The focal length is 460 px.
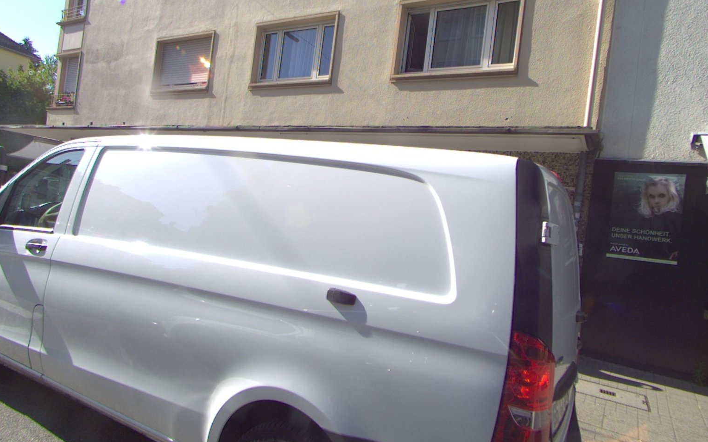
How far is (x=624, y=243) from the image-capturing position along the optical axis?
20.9 feet

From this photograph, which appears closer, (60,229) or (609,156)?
(60,229)

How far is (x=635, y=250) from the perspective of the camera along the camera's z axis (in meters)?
6.46

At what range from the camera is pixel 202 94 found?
11.4m

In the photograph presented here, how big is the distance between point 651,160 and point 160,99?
36.8 feet

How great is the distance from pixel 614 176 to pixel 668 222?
91cm

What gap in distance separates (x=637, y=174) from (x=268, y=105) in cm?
725

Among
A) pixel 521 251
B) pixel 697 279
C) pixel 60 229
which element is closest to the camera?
pixel 521 251

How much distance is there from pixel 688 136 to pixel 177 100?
10.9m

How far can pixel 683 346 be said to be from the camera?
6092mm

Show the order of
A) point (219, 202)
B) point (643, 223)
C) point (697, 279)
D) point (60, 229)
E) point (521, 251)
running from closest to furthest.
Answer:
1. point (521, 251)
2. point (219, 202)
3. point (60, 229)
4. point (697, 279)
5. point (643, 223)

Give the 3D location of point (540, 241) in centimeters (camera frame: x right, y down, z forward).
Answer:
(62, 7, 153)

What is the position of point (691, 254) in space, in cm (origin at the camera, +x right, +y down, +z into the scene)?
(451, 43, 614)

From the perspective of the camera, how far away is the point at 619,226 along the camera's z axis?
21.6ft

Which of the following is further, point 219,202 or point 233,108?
point 233,108

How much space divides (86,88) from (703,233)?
1579cm

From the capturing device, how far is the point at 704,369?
5.98 metres

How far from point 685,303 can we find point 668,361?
0.78 m

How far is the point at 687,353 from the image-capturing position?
6.09 metres

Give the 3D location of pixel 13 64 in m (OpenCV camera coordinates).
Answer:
(-30.43, -13.47, 40.72)

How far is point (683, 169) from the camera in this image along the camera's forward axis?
6.23 metres

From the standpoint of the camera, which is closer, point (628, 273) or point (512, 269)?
point (512, 269)

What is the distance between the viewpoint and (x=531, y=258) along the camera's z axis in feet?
5.09
